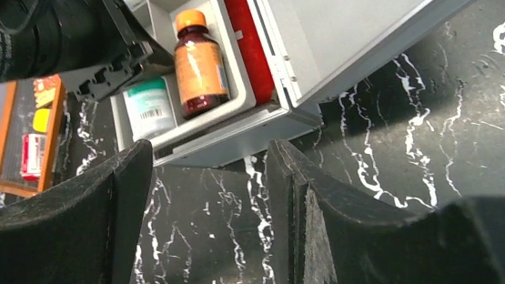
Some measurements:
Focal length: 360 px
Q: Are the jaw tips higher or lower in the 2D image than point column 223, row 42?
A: lower
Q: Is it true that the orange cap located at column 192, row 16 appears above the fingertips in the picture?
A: yes
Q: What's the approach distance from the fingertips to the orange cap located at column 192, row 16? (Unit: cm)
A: 18.6 centimetres
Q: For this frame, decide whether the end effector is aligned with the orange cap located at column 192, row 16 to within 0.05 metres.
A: no
